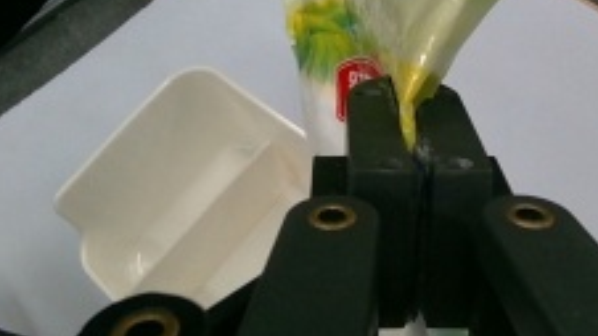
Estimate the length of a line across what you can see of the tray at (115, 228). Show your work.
Actual size ≈ 15.3 cm
Edge pixels: (102, 290), (274, 111)
Apparent size = √((274 − 102)² + (290 − 111)²) = 248 px
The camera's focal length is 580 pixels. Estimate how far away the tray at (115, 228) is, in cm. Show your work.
Depth = focal length × actual size ÷ apparent size = 580 × 15.3 ÷ 248 = 35.8 cm
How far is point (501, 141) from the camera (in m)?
0.403
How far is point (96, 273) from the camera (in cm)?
35.2
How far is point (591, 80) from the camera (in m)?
0.413
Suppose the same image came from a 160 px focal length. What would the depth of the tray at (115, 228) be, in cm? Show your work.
Depth = focal length × actual size ÷ apparent size = 160 × 15.3 ÷ 248 = 9.9 cm
